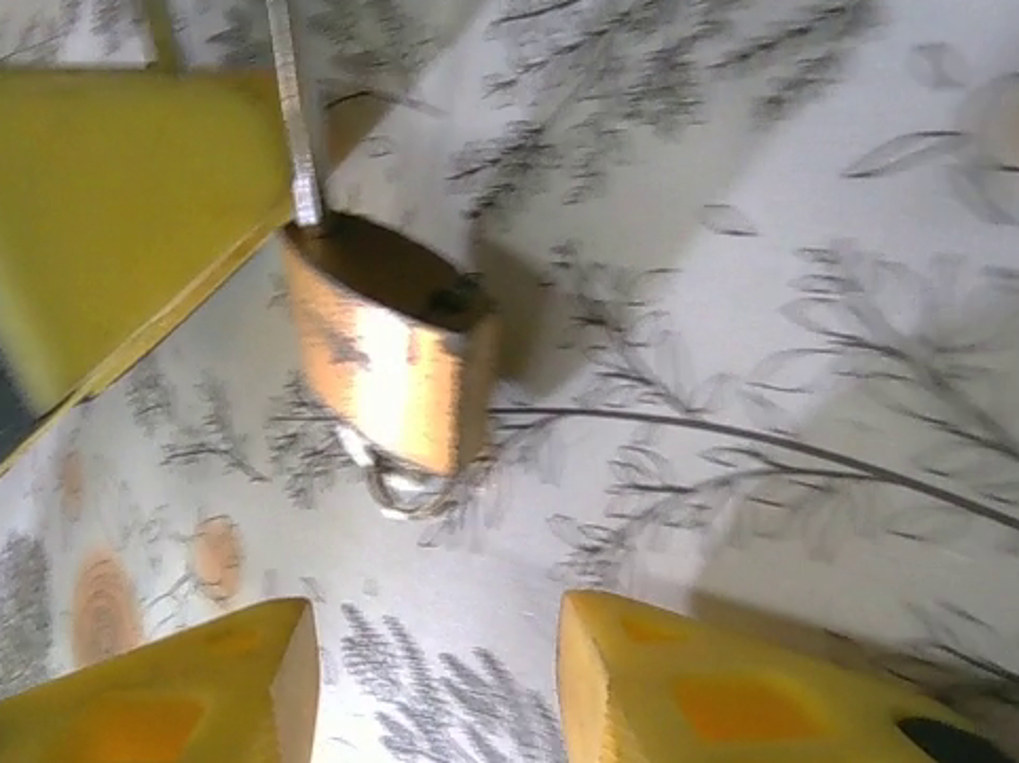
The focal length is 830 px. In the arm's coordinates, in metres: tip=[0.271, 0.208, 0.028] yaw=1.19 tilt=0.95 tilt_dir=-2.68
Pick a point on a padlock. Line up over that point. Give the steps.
Padlock: at (398, 328)
Where the gripper would land: (538, 612)
Gap right in the image ~ 0.001 m
Gap up in the image ~ 0.034 m
Image right, in the arm's axes = (cos(yaw), sin(yaw)) = (cos(1.19), sin(1.19)) = (0.372, 0.928)
Image up, in the arm's axes = (-sin(yaw), cos(yaw)) = (-0.928, 0.372)
Move = gap right * image right + gap up * image up = 0.001 * (0.372, 0.928) + 0.034 * (-0.928, 0.372) = (-0.031, 0.014) m
Target = tip + move = (0.271, 0.208) + (-0.031, 0.014) = (0.240, 0.222) m
Distance to move = sqrt((-0.031)**2 + 0.014**2) = 0.034 m
Lined up to begin with (within 0.02 m)? 0.034 >= 0.02, so no
